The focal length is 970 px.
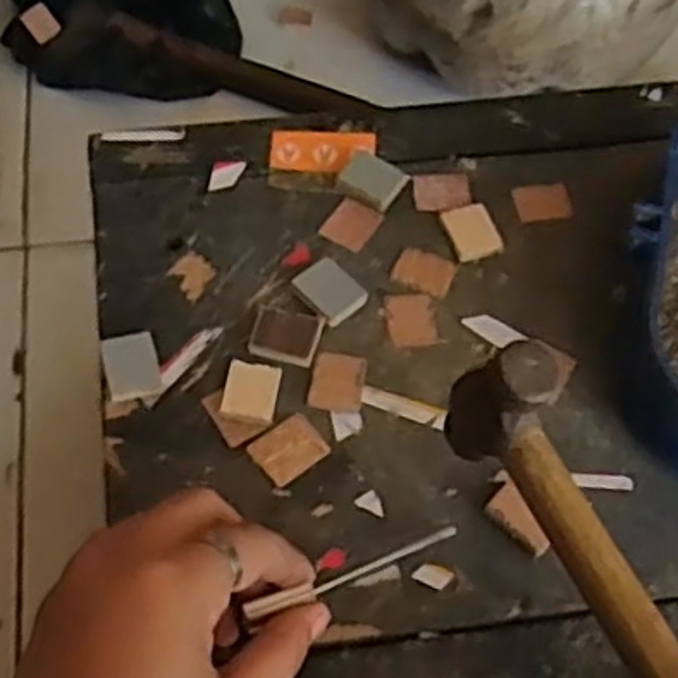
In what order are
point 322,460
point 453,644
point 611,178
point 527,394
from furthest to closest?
1. point 611,178
2. point 322,460
3. point 453,644
4. point 527,394

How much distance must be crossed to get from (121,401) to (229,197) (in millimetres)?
109

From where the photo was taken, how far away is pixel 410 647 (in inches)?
12.55

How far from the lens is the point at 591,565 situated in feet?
0.89

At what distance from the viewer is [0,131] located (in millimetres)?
703

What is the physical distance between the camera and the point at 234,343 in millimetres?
380

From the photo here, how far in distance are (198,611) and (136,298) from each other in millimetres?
163

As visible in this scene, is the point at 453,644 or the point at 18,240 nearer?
the point at 453,644

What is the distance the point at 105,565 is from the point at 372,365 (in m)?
0.14

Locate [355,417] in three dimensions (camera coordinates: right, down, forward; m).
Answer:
(0.006, 0.030, 0.363)

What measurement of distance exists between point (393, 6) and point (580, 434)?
42.8 centimetres

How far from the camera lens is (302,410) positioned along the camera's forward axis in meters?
0.36

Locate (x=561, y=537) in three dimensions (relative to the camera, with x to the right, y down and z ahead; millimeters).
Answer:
(63, 57, 274)

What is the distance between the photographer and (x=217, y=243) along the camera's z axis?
0.41m

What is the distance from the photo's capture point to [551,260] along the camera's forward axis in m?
0.41

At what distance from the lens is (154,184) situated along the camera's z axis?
422 millimetres

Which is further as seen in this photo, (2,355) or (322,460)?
(2,355)

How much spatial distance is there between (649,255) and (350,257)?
0.12m

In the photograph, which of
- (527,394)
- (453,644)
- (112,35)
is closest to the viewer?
(527,394)

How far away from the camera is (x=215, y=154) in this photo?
0.43 meters

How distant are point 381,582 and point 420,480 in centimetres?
4.1

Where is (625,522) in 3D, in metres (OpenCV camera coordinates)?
(0.103, 0.066, 0.347)

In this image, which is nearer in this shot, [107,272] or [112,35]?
[107,272]
